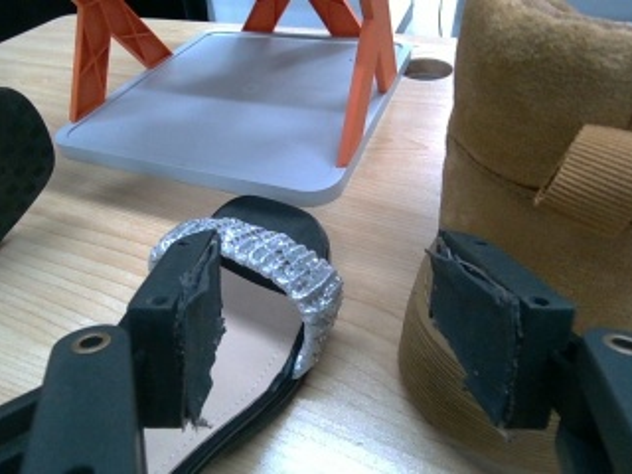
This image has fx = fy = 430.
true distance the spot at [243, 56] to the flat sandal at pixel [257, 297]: 0.312 m
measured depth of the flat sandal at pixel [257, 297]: 0.201 m
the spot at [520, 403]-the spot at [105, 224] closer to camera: the spot at [520, 403]
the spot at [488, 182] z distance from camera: 0.124 m
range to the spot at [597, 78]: 0.089 m
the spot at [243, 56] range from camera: 0.427 m
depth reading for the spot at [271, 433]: 0.171 m
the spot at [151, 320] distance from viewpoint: 0.068 m
